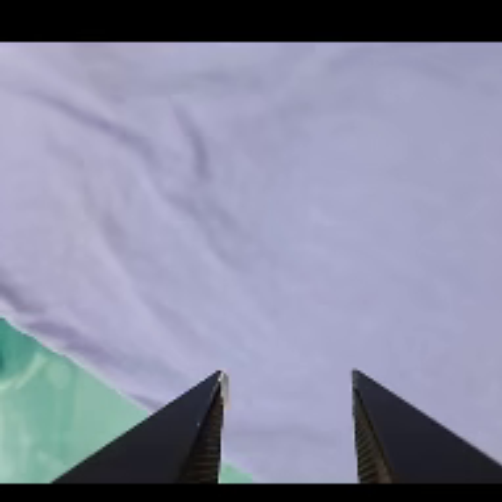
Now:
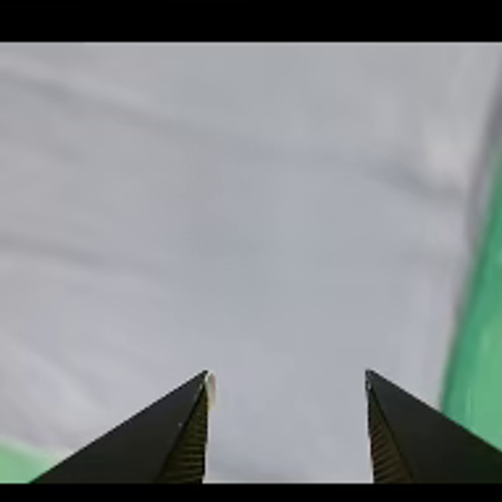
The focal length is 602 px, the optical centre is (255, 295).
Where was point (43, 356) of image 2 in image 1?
[163, 383]
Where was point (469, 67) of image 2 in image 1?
out of view
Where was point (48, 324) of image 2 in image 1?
[175, 356]
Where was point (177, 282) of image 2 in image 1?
[304, 340]
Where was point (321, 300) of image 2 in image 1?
[438, 381]
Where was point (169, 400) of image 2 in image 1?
on the gripper
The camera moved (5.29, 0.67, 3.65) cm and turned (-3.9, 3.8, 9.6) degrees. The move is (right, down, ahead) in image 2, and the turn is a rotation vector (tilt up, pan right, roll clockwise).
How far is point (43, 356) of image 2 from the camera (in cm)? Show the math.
In image 1: (163, 383)
Lens distortion: small
Corrected for the turn = (163, 383) rotated by (3.9, -3.8, -9.6) degrees = (135, 360)
Parallax in x = 135 − 43 = 92 px
Pixels from centre = 135 − 255 = -120 px
Depth = (focal length × move right − pixels from centre × move ahead) ÷ parallax = (602 × 5.29 − (-120) × 3.65) ÷ 92 = (3184.58 − (-438)) ÷ 92 = 3622.58 ÷ 92 = 39.4 cm
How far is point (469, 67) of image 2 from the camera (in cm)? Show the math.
In image 1: out of view, so can't triangulate
Estimated depth ≈ 27.3 cm
